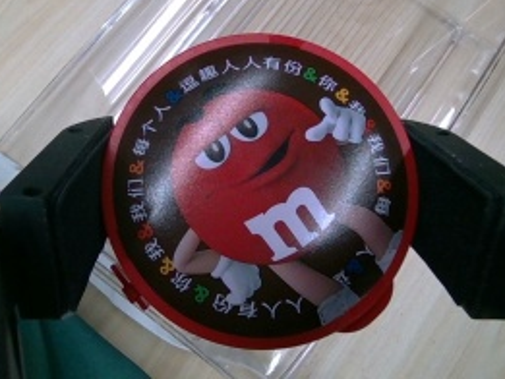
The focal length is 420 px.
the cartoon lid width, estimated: 6.6cm.
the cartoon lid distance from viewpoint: 8.7cm.
